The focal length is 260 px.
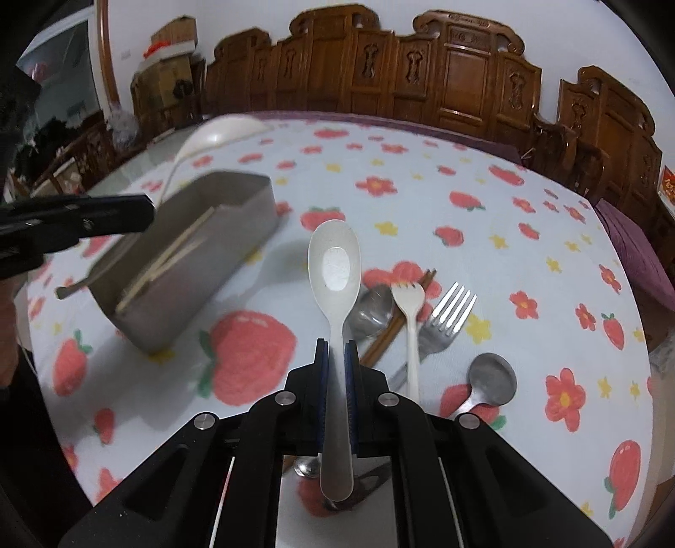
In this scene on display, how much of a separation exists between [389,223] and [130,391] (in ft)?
1.01

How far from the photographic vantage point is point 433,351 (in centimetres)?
17.7

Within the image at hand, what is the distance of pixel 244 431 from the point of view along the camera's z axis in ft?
0.20

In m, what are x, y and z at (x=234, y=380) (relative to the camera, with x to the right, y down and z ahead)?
(-0.073, 0.068, 0.167)

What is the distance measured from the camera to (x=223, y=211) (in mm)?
308

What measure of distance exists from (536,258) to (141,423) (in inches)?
16.74

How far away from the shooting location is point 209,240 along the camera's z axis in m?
0.19

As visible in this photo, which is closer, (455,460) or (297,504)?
(455,460)

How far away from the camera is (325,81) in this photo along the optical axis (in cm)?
105.8

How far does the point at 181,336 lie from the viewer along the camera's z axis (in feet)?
0.62

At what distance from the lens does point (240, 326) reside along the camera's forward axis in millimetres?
198

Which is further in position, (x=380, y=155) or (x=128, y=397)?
(x=380, y=155)

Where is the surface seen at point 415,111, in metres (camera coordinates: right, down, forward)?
(0.366, -0.797, 0.960)

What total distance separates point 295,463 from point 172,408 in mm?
100

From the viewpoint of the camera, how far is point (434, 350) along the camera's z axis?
178 mm

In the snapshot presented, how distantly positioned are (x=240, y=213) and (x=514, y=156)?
3.497 ft

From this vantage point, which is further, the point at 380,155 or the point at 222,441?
the point at 380,155
